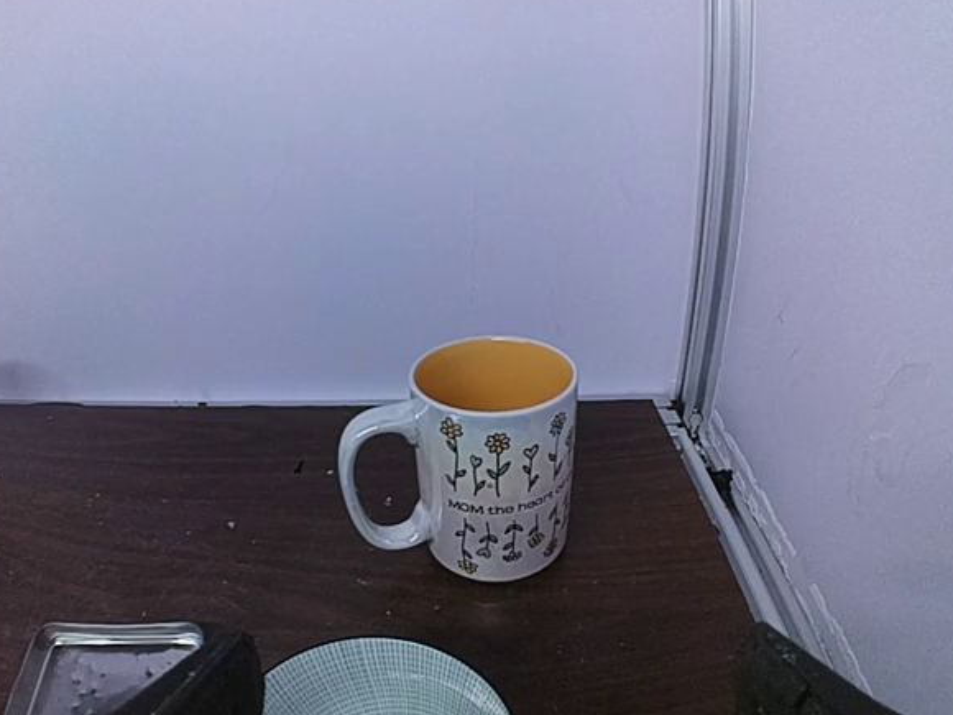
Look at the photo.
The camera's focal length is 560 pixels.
Estimate from the photo: is the teal bowl near column 382, row 702 within 20 centimetres of the gripper's fingertips in a straight line? (Y/N)

Y.

Is the axis the gripper points along within 5 centimetres of the flowered mug near column 487, row 418? (Y/N)

Y.

Determine whether a 27 centimetres forward translation of the gripper moves the fingertips beyond the point level with the flowered mug near column 487, row 418. (Y/N)

Y.

